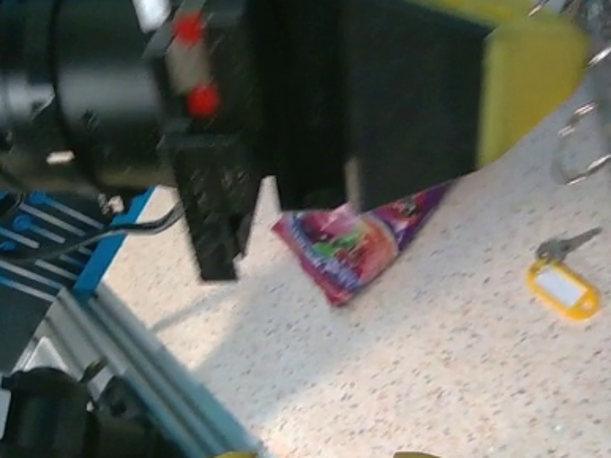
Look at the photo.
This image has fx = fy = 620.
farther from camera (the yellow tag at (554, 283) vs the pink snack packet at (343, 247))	the pink snack packet
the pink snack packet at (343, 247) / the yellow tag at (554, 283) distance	6.3 inches
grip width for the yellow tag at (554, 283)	0.9 inches
